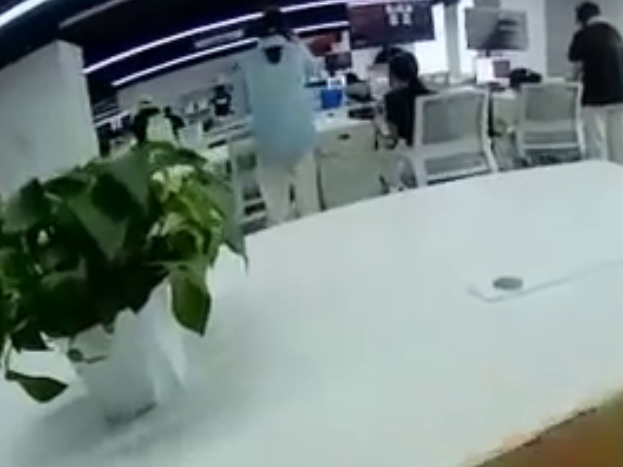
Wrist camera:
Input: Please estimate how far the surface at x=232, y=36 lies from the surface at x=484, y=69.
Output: ~407.8 cm
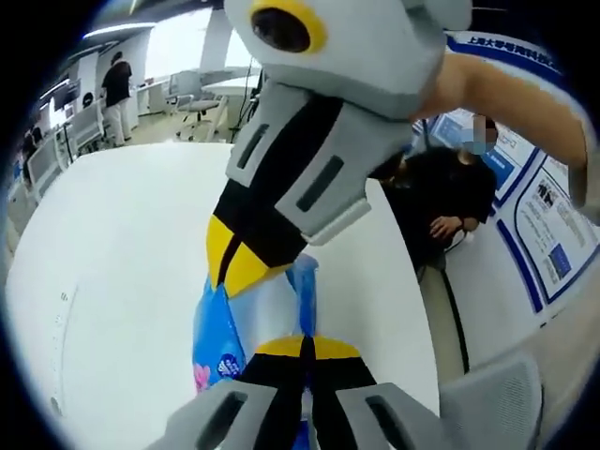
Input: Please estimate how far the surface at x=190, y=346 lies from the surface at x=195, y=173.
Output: ~32.9 cm
